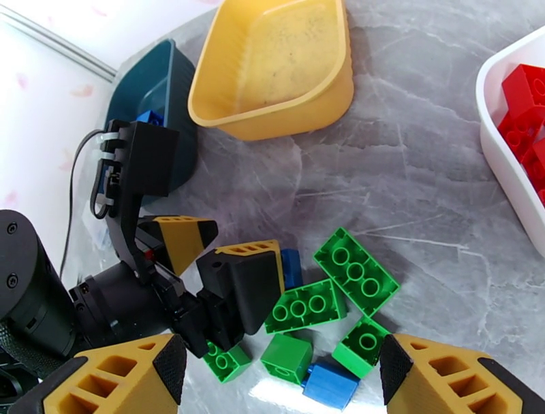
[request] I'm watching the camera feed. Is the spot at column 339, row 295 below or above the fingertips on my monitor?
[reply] The spot at column 339, row 295 appears above the fingertips in the shot.
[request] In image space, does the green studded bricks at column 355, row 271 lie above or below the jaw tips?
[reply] In the photo, the green studded bricks at column 355, row 271 is above the jaw tips.
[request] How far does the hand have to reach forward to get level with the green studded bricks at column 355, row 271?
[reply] Roughly 9.9 centimetres.
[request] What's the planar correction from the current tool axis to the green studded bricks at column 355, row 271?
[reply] Move 5.3 centimetres right and 4.7 centimetres down.
